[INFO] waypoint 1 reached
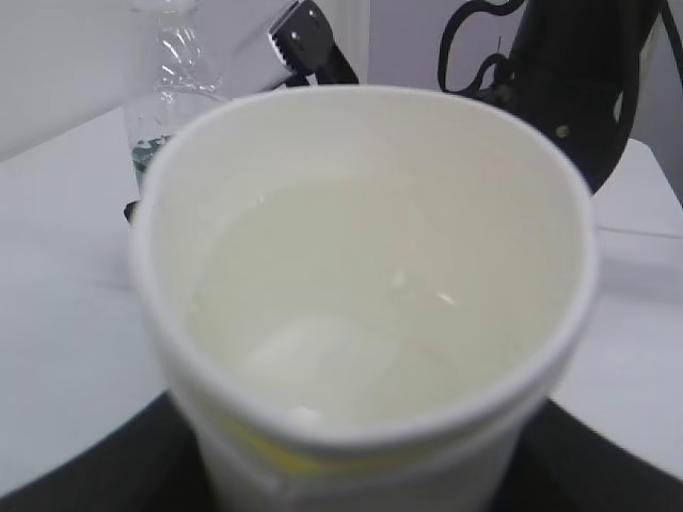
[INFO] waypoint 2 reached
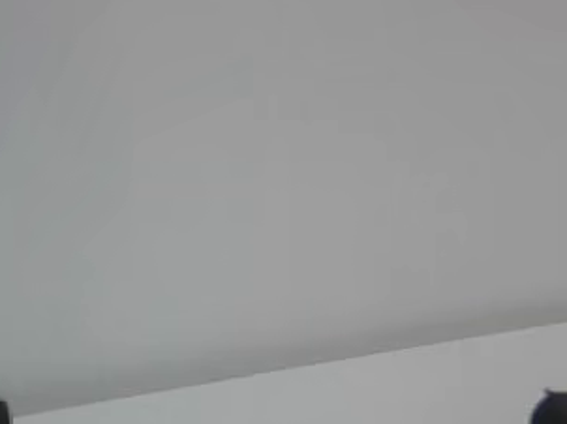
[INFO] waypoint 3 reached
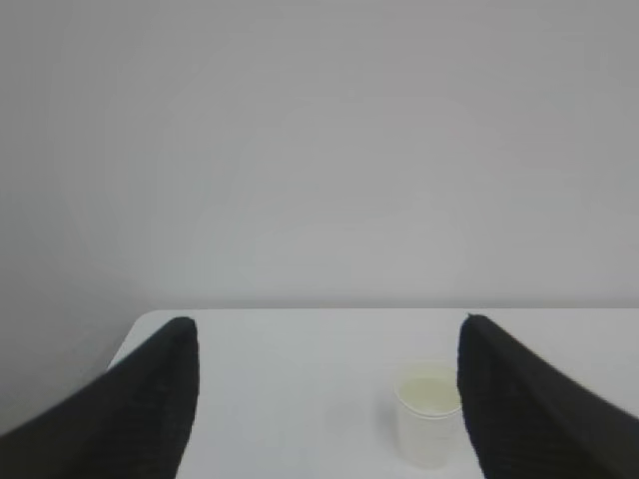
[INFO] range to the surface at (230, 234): 27.8 inches
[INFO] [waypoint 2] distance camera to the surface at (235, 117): 17.6 inches
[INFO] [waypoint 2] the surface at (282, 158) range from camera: 18.3 inches
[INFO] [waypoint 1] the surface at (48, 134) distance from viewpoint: 21.3 inches
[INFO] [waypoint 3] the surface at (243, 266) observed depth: 28.9 inches
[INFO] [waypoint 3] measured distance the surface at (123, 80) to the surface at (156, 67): 1.8 inches
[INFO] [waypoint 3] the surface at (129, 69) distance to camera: 23.6 inches
